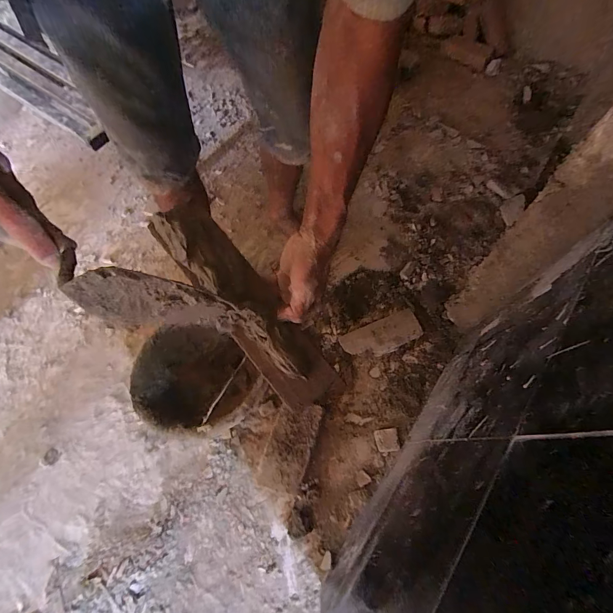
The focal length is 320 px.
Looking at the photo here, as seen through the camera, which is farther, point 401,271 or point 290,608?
point 401,271

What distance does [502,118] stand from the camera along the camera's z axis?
105.1cm

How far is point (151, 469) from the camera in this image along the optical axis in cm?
70.6

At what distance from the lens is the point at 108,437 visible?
2.417 feet

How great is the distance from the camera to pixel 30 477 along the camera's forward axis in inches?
28.46

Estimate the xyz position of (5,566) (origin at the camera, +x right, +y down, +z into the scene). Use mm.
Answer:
(-594, 516, 660)

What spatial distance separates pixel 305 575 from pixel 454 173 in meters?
1.093

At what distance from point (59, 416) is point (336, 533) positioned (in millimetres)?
675

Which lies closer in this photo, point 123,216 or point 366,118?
point 366,118

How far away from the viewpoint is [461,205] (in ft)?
2.983

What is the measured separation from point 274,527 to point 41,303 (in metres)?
0.821

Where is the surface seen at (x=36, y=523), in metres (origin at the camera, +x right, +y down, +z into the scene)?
(-0.555, 0.450, 0.687)

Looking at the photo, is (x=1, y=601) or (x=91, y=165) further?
(x=91, y=165)

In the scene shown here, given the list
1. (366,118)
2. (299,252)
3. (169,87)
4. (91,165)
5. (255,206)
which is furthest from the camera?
(91,165)

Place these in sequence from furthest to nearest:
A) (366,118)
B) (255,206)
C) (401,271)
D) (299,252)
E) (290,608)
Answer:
(255,206) > (401,271) > (290,608) > (299,252) > (366,118)

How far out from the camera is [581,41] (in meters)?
0.881

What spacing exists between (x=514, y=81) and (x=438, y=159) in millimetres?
377

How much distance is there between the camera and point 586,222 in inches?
15.87

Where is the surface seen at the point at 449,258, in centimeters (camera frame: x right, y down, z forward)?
(38.7, -12.7, 84.7)

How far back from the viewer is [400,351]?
77.0 centimetres

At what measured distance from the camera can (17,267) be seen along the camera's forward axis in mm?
935

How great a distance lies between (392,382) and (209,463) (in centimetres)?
44.0

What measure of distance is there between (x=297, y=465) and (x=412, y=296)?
1.571ft
